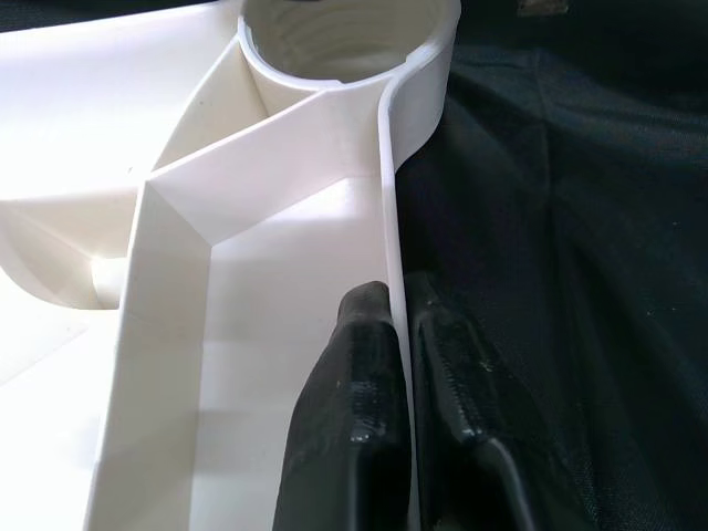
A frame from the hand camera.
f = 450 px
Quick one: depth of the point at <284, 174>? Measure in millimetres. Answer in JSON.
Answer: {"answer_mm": 134}
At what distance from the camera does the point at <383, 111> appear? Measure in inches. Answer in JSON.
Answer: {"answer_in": 4.1}
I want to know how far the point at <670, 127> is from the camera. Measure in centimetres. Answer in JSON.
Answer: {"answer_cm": 12.4}
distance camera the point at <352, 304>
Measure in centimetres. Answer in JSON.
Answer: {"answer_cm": 7.2}
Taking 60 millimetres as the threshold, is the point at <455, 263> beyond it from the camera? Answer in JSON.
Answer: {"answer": true}
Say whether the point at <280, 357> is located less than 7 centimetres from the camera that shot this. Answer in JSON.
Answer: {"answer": false}
